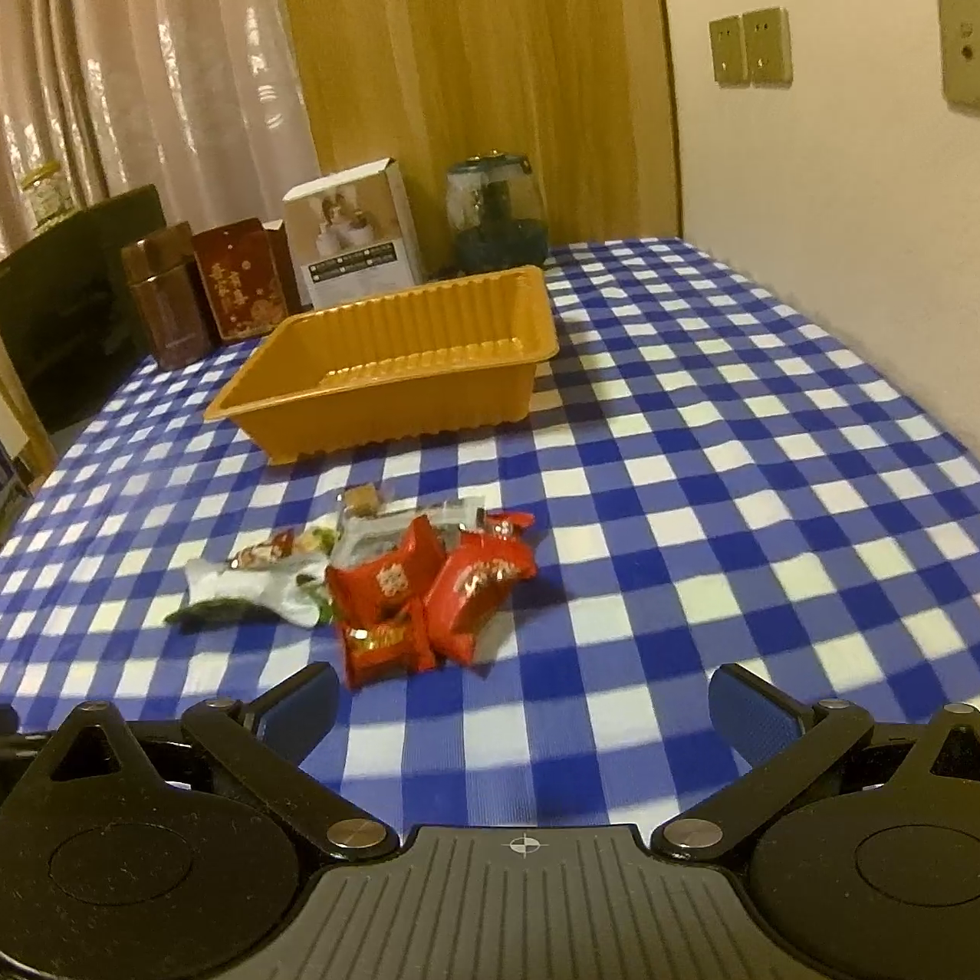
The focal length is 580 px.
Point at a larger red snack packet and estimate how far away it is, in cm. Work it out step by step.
Location: (373, 590)
Endpoints: (336, 605), (442, 544)
Apparent span = √((442 − 336)² + (605 − 544)²) = 122 px
True span ≈ 6.3 cm
Depth = focal length × true span / apparent span = 580 × 6.3 / 122 = 30.0 cm
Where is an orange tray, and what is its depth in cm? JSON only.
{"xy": [297, 399], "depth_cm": 37.9}
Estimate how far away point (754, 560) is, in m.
0.292
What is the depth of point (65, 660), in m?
0.296
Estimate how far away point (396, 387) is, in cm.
38.9
